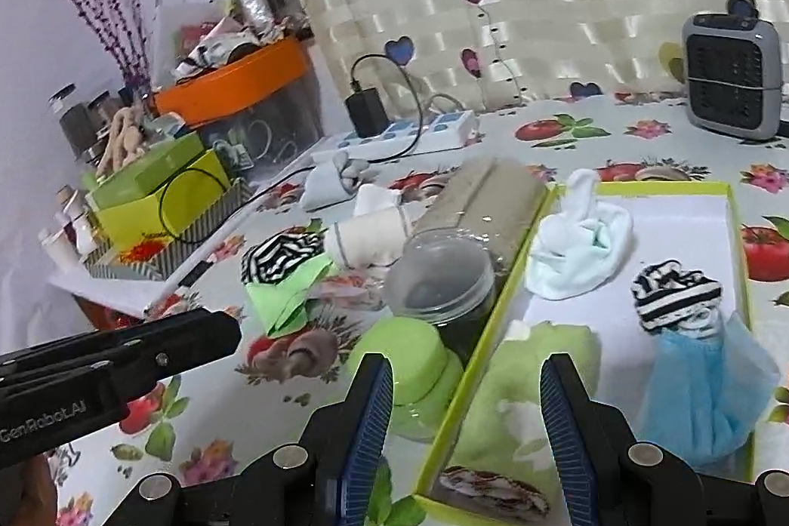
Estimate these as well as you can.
[request] If the robot turns its camera a little to the right, does the blue cloth at (700,392) move toward the middle of the view?
[reply] Yes
[request] Would you be wrong to say the striped black-and-white roll at (673,294) is in neither the centre nor the left of the picture?
[reply] No
